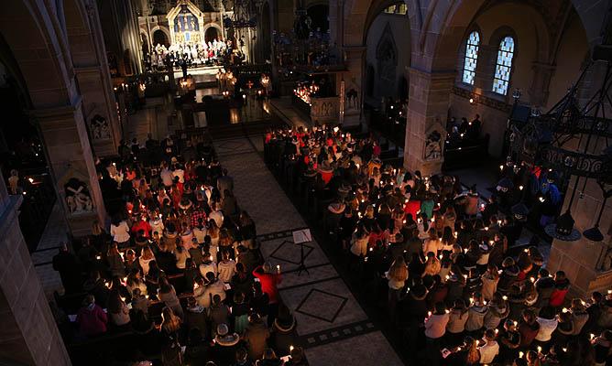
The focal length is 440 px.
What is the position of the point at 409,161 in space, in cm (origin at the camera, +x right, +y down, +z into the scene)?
(357, -74, 1518)

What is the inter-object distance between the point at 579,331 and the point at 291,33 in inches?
771

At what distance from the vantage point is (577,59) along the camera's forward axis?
14.9m

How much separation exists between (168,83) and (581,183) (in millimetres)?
24423

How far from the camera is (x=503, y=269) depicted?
9023 millimetres

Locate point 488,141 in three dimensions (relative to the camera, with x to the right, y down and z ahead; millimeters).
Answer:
(7519, -1715, 18172)

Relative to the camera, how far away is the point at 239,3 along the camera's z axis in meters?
28.3

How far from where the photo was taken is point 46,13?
31.1ft

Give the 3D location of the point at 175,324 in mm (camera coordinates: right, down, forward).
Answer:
(-2367, 2566, 8008)

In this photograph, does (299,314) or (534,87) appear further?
(534,87)

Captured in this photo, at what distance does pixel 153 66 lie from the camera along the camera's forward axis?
32625 mm

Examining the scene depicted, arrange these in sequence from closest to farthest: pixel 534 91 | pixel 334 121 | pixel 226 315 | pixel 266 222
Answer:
pixel 226 315 → pixel 266 222 → pixel 534 91 → pixel 334 121

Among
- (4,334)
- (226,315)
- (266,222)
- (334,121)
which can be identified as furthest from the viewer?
(334,121)

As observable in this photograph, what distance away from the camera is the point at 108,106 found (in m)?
17.1

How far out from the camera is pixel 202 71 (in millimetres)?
35062

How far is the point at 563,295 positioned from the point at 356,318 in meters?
4.12

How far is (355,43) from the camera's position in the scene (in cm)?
1917

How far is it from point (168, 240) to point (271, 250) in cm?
294

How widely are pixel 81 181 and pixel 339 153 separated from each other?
8077mm

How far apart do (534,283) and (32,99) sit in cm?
1167

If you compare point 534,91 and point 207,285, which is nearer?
point 207,285

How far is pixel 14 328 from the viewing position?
549 cm
